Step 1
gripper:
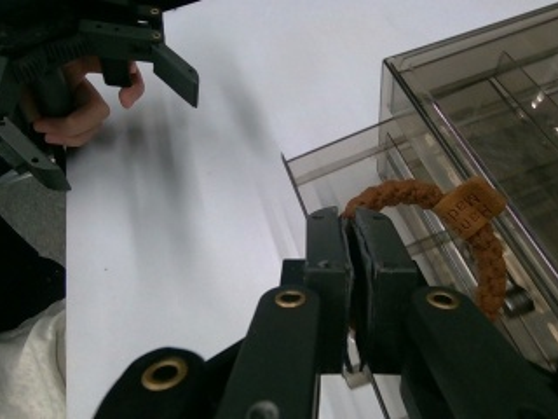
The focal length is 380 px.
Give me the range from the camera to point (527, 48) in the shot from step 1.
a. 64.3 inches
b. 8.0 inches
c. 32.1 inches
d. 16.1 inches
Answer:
b
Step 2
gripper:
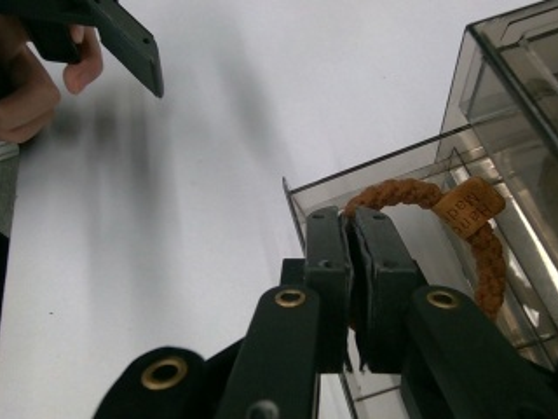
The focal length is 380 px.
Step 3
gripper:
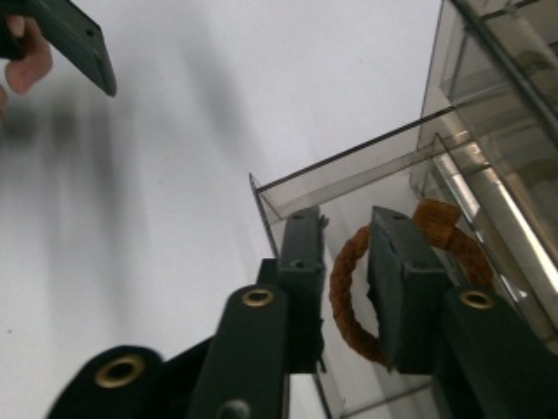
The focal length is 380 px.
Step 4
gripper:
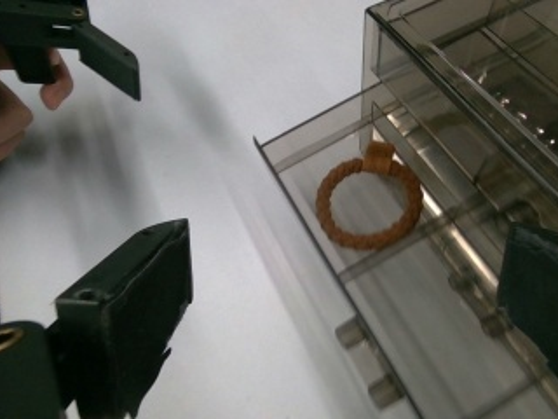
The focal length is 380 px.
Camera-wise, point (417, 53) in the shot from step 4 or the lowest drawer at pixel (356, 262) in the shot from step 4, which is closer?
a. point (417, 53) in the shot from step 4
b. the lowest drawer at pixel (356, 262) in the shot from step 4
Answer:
a
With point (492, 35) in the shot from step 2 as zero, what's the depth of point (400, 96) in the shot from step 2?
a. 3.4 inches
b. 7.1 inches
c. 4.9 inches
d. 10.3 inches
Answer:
c
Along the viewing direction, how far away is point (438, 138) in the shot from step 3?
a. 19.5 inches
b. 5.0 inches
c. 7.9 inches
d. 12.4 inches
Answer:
b
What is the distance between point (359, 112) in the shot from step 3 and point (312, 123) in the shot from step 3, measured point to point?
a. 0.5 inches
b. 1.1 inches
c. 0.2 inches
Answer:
b
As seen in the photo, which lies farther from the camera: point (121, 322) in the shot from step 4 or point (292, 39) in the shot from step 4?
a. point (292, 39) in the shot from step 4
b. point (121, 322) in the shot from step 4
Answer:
a
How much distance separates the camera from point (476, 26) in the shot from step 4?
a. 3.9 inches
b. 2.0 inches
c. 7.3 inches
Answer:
c
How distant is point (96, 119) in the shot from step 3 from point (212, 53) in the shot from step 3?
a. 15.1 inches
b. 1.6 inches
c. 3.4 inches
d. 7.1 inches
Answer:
c
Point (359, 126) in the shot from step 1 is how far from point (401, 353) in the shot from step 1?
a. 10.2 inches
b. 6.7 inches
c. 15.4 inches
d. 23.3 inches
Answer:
a
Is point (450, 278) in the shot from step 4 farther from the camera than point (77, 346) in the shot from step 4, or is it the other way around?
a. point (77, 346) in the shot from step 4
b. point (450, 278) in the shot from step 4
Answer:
b
